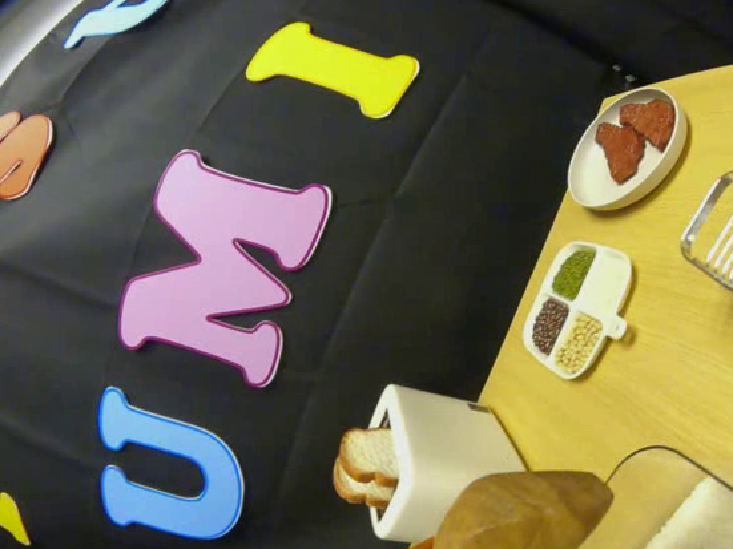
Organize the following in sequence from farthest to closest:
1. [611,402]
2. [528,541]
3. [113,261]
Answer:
[113,261]
[611,402]
[528,541]

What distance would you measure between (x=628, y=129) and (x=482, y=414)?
460 millimetres

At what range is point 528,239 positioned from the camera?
2.324ft

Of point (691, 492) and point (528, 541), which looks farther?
point (691, 492)

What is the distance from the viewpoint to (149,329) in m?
0.67

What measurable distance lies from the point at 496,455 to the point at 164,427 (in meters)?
0.58

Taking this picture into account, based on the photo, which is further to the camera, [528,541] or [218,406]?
[218,406]

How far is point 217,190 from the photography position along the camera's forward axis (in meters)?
0.68

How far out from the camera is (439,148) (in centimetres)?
70.2

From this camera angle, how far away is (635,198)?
15.45 inches

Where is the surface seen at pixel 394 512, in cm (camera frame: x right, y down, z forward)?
(1.7, 26.7, 36.7)

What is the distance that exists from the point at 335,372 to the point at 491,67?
69.5 centimetres

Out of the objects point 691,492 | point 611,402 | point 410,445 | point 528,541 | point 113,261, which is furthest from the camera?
point 113,261

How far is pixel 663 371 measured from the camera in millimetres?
286

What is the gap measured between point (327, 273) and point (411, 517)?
1.435ft

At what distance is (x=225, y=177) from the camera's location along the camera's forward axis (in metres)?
0.68

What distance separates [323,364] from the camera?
0.69m

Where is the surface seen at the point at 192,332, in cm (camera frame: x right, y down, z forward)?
(-29.7, 9.6, 67.2)

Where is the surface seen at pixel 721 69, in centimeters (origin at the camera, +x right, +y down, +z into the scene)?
(36.0, -29.8, 30.2)

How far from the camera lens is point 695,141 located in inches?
13.05

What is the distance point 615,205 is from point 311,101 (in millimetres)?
529

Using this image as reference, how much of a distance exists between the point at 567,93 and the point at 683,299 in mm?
626

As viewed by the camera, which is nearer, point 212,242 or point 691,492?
point 691,492
